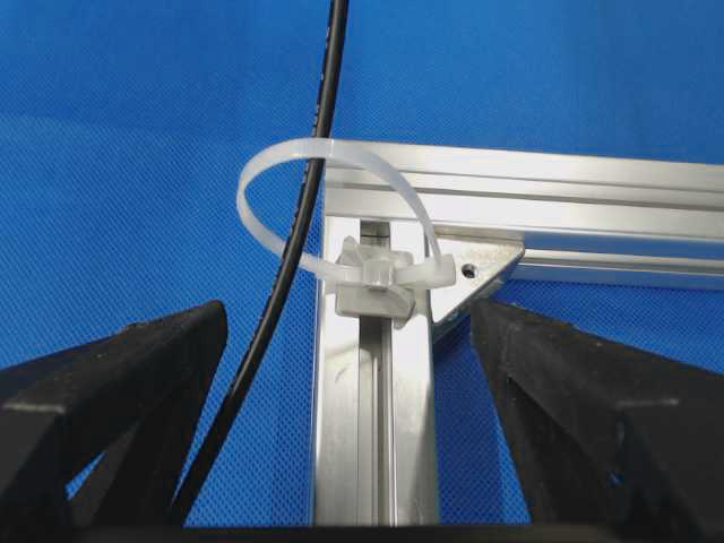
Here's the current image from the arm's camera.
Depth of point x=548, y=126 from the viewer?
around 267 mm
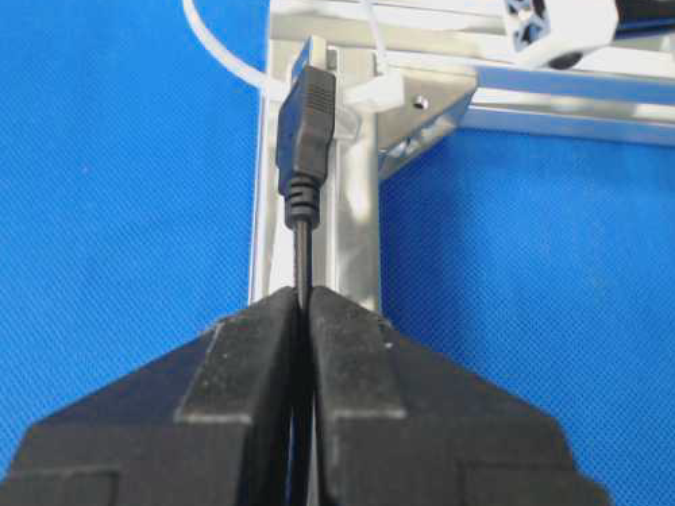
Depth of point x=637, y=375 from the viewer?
around 231 mm
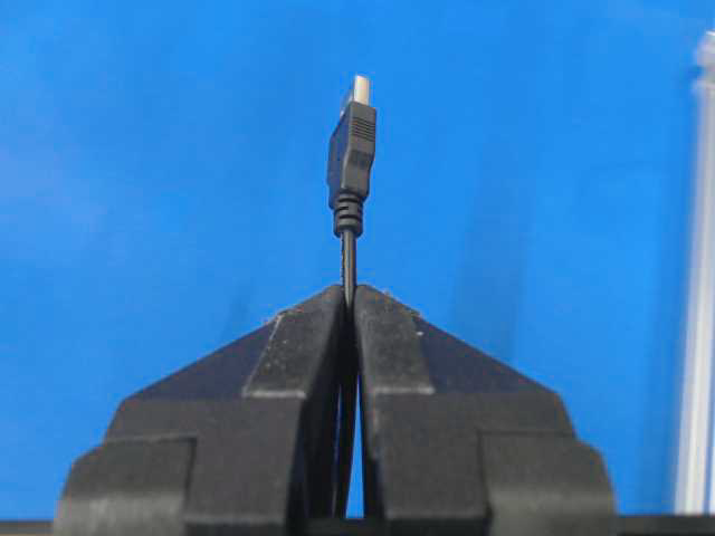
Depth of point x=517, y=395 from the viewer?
around 92 mm
